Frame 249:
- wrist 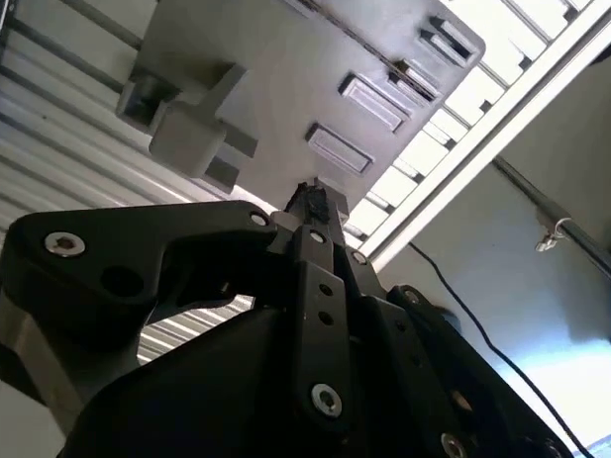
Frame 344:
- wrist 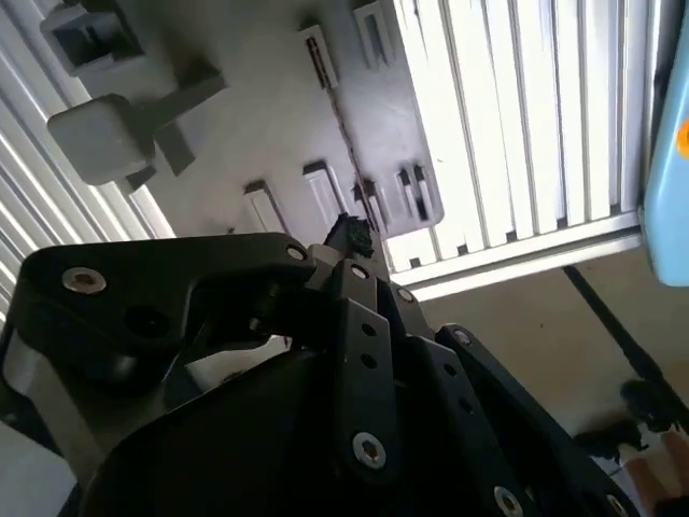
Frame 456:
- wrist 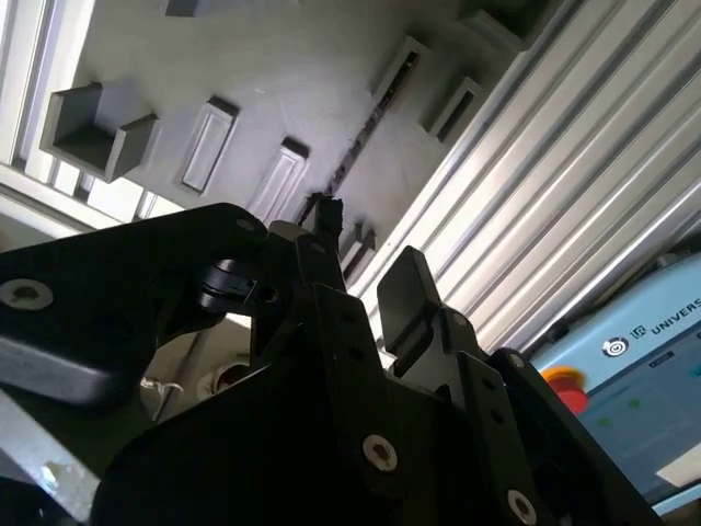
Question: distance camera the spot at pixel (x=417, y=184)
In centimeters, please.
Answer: 27.3 cm

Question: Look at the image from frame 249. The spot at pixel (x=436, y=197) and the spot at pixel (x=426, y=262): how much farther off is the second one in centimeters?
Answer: 106.0 cm

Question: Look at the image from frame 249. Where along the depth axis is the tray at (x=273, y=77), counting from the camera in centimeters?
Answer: 29.9 cm

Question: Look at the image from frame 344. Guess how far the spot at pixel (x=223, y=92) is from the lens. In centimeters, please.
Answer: 28.1 cm

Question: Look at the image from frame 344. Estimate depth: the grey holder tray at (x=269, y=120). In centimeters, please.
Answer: 29.0 cm

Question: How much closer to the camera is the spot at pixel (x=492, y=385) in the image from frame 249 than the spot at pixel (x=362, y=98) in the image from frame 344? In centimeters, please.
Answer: 19.2 cm

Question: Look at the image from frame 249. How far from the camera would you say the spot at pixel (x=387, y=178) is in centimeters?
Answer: 35.4 cm

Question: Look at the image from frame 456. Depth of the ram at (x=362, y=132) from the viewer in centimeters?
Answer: 25.6 cm

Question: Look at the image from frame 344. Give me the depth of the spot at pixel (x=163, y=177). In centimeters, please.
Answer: 31.6 cm

